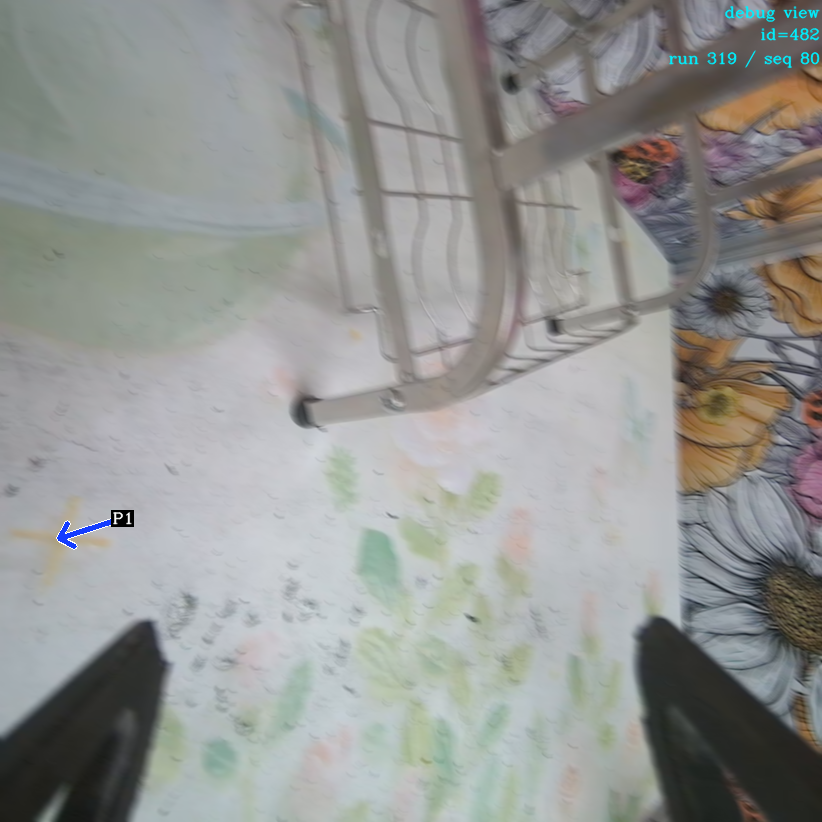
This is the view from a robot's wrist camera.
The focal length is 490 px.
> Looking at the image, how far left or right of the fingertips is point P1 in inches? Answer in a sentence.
The lateral offset of point P1 from the gripper fingertips is 5.2 inches to the left.
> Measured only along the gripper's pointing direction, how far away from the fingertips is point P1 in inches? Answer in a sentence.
The approach depth from the fingertips to point P1 is about 3.3 inches.
